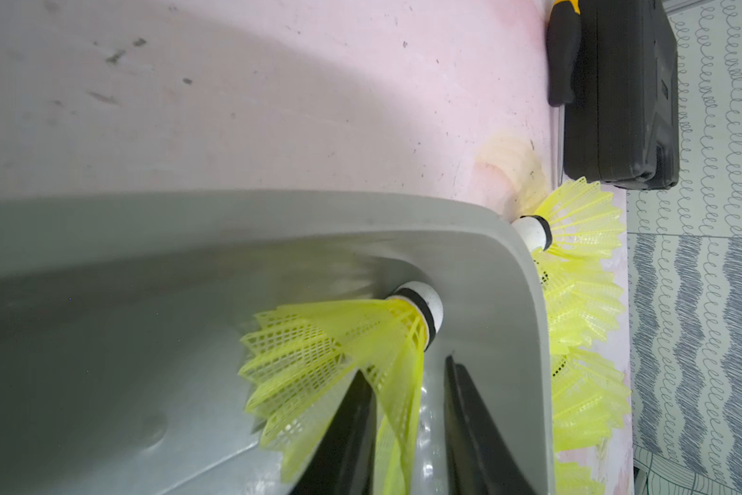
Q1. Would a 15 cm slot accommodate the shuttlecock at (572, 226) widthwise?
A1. yes

